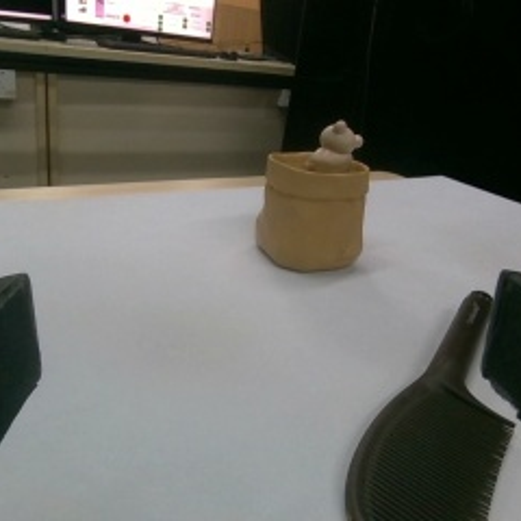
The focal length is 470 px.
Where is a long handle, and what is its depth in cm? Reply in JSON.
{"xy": [448, 370], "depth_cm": 24.5}
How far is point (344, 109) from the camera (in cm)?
151.3
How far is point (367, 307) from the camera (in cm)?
32.1
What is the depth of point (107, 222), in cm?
39.8
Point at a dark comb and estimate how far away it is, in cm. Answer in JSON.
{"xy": [424, 465], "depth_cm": 19.4}
